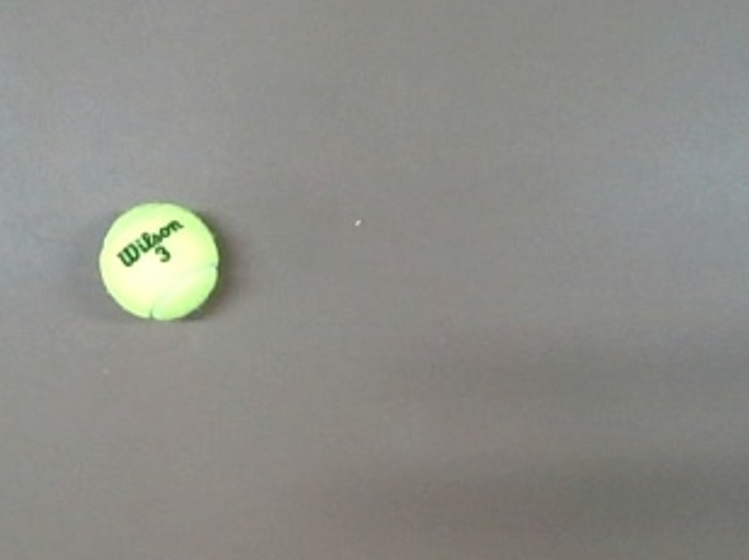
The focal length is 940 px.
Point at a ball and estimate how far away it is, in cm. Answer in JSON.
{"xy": [158, 260], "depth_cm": 53.0}
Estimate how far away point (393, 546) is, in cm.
61.3
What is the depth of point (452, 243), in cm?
59.0
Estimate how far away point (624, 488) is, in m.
0.610
